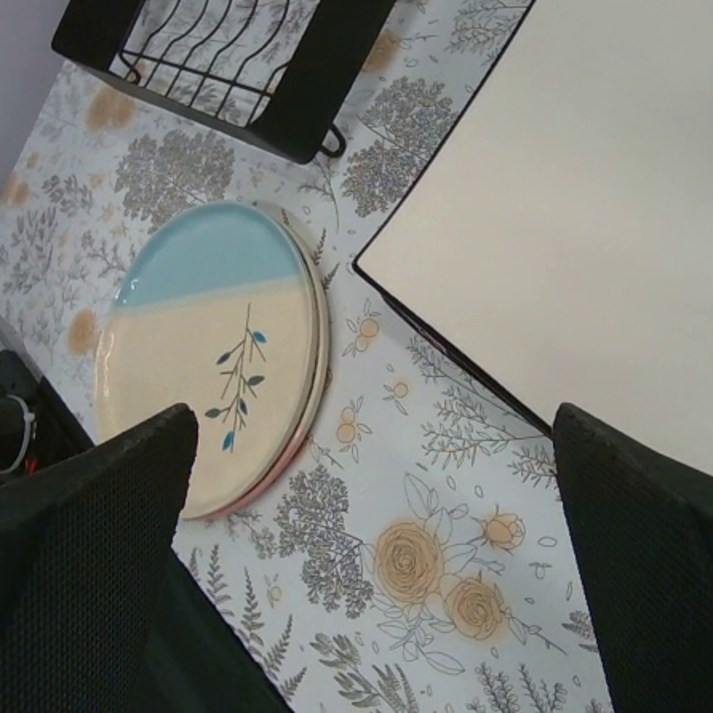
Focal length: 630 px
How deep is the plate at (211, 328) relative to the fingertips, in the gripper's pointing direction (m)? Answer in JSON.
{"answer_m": 0.185}
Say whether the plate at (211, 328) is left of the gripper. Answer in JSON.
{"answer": true}
